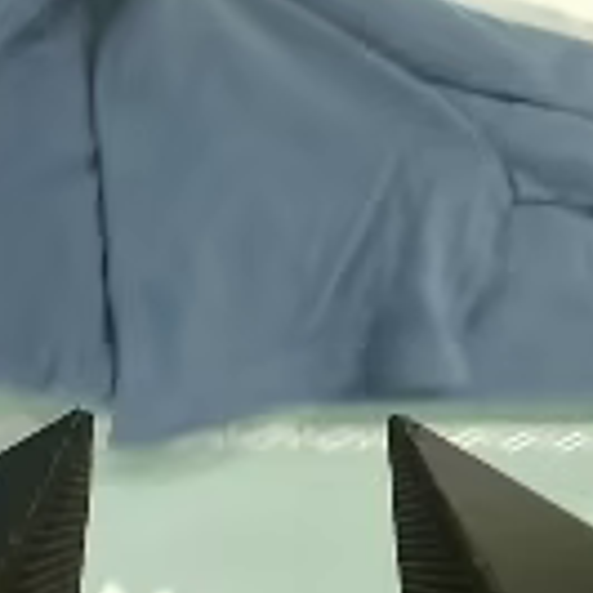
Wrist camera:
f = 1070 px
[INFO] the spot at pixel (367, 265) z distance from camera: 43.1 centimeters
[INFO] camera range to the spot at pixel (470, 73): 45.7 centimeters
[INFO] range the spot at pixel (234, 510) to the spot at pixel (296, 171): 13.0 centimeters
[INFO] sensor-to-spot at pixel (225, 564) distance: 39.7 centimeters
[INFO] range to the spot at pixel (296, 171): 40.8 centimeters
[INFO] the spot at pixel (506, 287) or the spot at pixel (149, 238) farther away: The spot at pixel (506, 287)
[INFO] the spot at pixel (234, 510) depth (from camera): 39.9 centimeters
